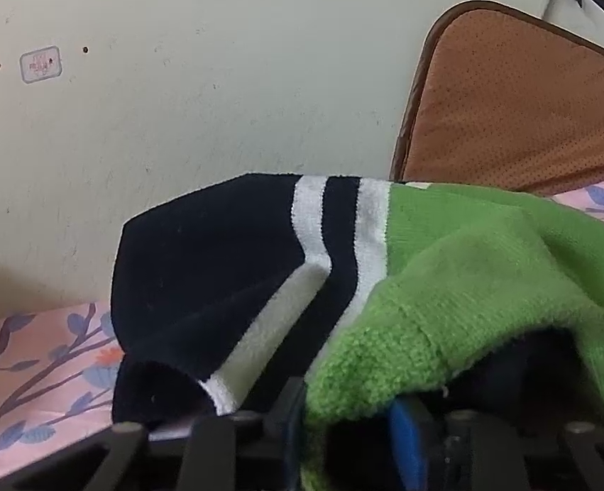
pixel (445, 284) distance from viewpoint = 15.9 centimetres
pixel (321, 3) z distance from camera = 41.1 centimetres
distance pixel (83, 330) to pixel (253, 54) = 25.4 centimetres
depth of pixel (568, 7) = 46.4 centimetres
pixel (83, 330) z distance from camera = 38.6 centimetres
sensor-to-pixel (118, 53) distance = 38.4 centimetres
pixel (160, 295) z-depth = 29.5 centimetres
